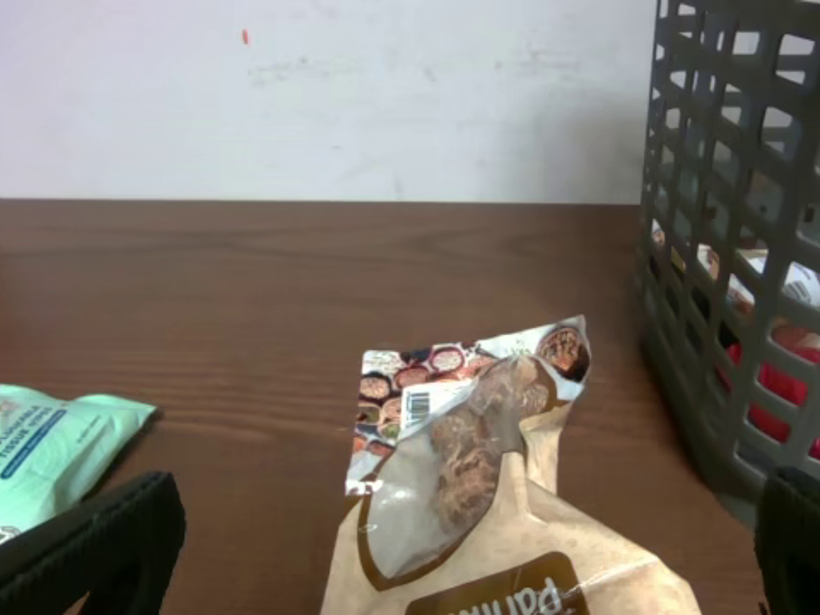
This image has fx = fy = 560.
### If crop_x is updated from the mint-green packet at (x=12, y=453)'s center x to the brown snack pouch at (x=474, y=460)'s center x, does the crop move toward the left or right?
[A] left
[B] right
[B]

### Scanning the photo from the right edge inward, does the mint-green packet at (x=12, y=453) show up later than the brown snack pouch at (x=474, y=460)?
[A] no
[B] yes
[B]

